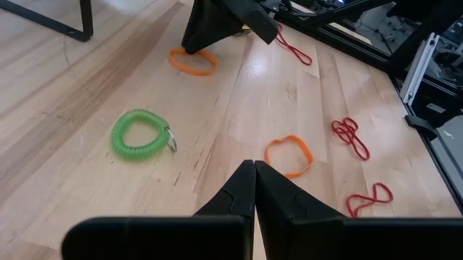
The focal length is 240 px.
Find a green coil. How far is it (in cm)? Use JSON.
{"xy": [132, 152], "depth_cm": 19.2}
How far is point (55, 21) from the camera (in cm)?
26.4
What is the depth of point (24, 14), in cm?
25.5
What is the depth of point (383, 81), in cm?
50.7
